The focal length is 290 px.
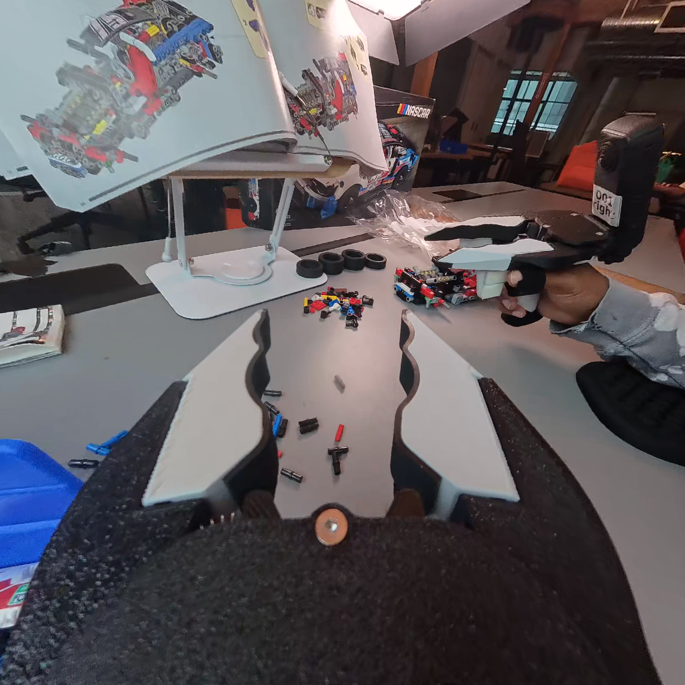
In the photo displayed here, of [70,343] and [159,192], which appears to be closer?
[70,343]

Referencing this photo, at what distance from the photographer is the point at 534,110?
4.898 metres

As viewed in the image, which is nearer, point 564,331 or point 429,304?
point 564,331

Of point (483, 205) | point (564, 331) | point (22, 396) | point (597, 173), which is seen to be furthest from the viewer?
point (483, 205)

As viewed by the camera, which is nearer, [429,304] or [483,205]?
[429,304]

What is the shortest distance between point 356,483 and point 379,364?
0.137 m

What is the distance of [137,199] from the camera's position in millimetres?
2142

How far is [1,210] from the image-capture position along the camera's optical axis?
2207mm

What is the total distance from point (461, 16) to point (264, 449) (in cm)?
77.9

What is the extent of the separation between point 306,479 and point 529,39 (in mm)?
7077

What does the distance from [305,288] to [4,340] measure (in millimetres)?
312

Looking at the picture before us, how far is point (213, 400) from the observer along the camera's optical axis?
83 mm

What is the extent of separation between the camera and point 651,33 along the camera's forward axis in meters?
4.194

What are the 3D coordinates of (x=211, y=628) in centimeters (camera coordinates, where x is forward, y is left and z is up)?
(4.1, 1.8, -4.0)

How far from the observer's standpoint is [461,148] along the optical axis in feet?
11.103

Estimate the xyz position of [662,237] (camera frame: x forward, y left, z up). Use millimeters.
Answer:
(911, -1015, 333)

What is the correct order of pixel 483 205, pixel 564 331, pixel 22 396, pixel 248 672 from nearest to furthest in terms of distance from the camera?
pixel 248 672
pixel 22 396
pixel 564 331
pixel 483 205

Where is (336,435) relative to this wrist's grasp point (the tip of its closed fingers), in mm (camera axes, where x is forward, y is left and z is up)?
(83, 5, -91)

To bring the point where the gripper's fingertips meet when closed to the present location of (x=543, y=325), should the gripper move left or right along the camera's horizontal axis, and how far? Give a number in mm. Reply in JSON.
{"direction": "right", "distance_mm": 302}

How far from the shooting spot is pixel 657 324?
280mm

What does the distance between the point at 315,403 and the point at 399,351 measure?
0.419 feet

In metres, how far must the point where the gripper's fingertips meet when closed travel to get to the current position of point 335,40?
0.400

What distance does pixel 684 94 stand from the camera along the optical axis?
427.6cm

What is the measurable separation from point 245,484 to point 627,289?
1.277 feet

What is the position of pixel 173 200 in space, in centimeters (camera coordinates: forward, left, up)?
(33.4, 19.7, 16.5)

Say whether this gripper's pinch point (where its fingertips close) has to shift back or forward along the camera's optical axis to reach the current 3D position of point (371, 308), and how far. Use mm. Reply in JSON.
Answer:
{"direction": "forward", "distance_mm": 258}

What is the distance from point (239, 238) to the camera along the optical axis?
1.805ft
